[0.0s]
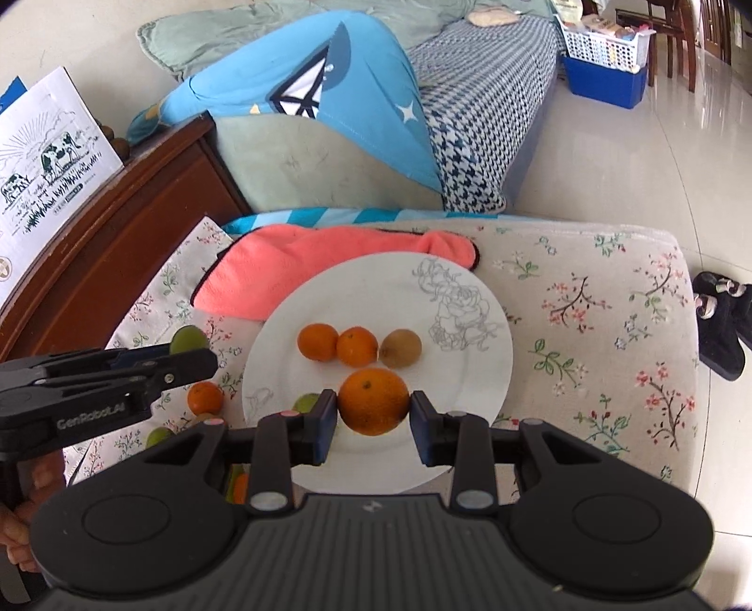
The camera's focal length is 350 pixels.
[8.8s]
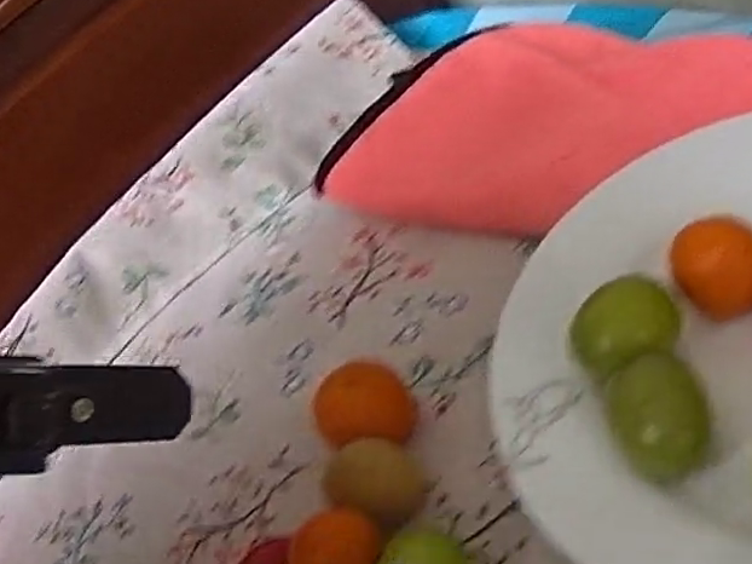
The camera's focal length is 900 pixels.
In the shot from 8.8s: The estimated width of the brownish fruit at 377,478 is 2.2 cm.
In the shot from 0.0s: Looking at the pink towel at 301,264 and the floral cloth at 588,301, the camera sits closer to the floral cloth.
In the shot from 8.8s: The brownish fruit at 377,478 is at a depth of 25.9 cm.
